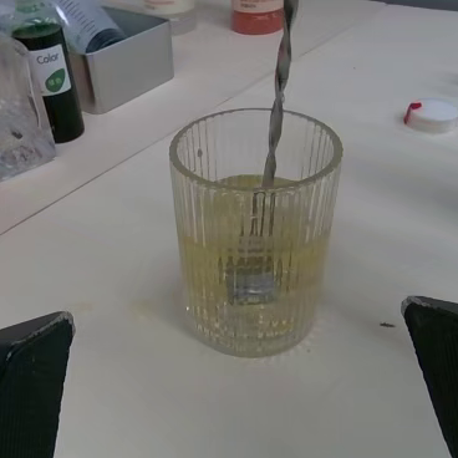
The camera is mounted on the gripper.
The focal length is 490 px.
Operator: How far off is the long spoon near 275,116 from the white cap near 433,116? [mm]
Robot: 219 millimetres
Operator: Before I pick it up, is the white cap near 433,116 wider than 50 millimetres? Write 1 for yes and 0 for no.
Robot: 0
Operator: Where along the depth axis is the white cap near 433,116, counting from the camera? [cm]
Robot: 37.5 centimetres
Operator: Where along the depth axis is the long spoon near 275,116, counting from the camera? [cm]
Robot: 22.3 centimetres
